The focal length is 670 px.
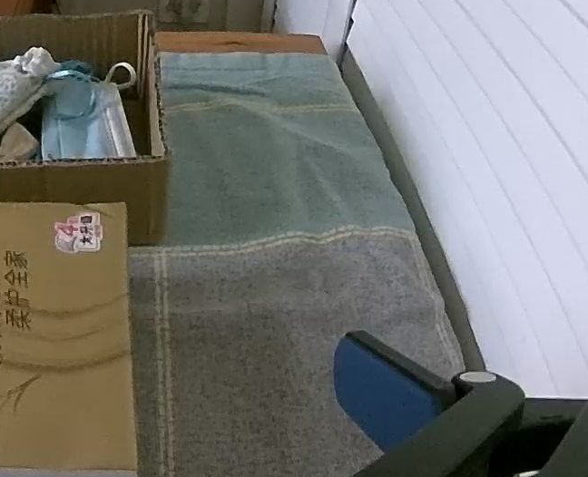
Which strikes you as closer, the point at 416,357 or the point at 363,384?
the point at 363,384

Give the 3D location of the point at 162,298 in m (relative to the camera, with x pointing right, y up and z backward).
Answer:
(-0.065, -0.031, -0.337)

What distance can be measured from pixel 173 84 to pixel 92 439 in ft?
0.982

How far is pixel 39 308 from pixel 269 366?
11.5cm

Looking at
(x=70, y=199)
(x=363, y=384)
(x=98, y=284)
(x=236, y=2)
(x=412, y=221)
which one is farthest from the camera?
(x=236, y=2)

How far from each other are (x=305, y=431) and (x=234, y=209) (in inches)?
5.58

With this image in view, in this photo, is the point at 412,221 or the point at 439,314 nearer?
the point at 439,314

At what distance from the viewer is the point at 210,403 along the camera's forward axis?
0.990 ft

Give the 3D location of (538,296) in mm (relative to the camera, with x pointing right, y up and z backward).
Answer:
(118, -29, -310)

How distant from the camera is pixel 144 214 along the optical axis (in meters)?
0.338

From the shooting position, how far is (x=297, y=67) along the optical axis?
502 millimetres

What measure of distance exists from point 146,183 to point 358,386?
0.706 feet

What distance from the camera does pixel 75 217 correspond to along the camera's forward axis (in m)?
0.285

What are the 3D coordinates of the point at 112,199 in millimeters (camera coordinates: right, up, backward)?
(-88, 19, -321)

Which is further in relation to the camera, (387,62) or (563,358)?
(387,62)

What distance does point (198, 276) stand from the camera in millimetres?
351

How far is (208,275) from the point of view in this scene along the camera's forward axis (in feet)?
1.154

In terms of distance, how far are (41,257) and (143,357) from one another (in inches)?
2.95

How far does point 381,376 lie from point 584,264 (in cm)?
18.9

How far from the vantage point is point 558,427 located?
89 mm

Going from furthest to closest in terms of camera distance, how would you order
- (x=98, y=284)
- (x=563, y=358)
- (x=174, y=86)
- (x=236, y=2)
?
1. (x=236, y=2)
2. (x=174, y=86)
3. (x=563, y=358)
4. (x=98, y=284)

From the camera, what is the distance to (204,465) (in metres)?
0.281

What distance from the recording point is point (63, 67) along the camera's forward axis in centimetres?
36.0
